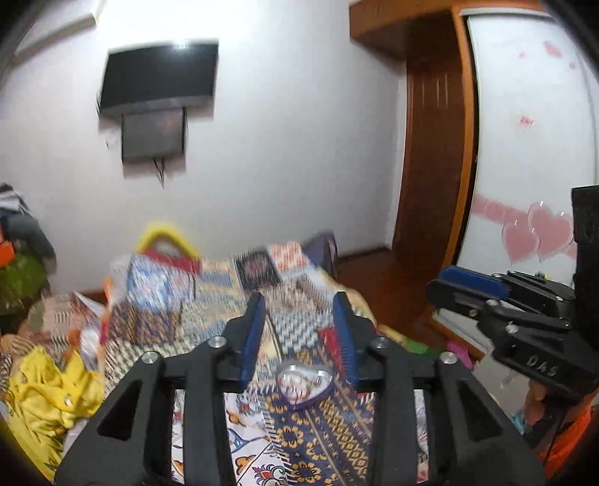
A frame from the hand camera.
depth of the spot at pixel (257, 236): 162 centimetres
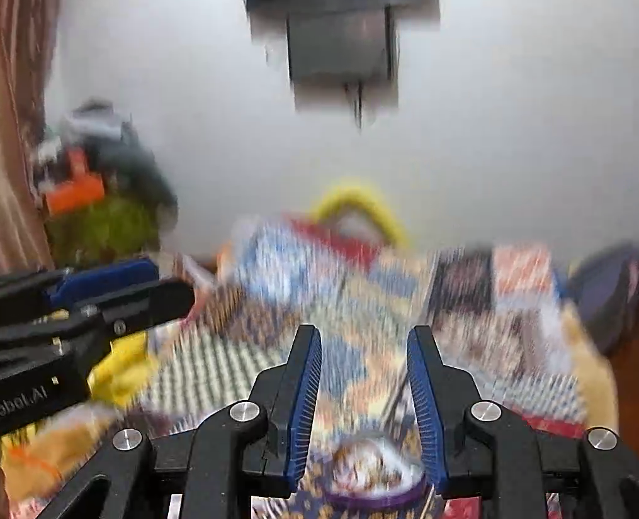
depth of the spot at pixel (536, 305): 68 centimetres
